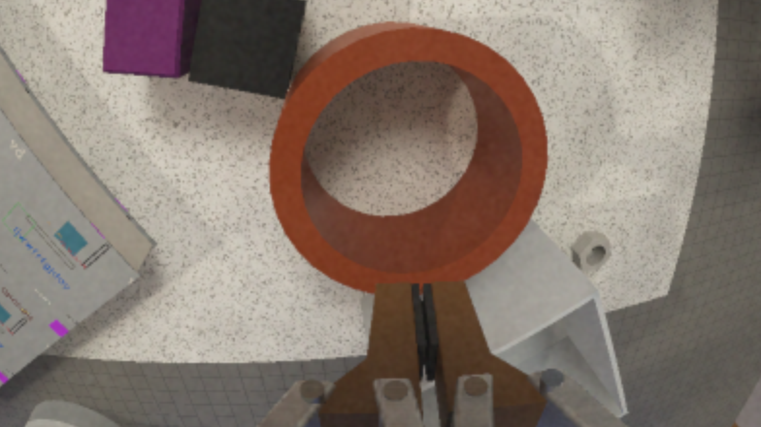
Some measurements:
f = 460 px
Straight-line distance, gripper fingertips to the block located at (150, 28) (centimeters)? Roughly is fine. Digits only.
12
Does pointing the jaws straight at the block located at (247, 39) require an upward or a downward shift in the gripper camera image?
up
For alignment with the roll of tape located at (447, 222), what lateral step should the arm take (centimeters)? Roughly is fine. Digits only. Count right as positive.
+2
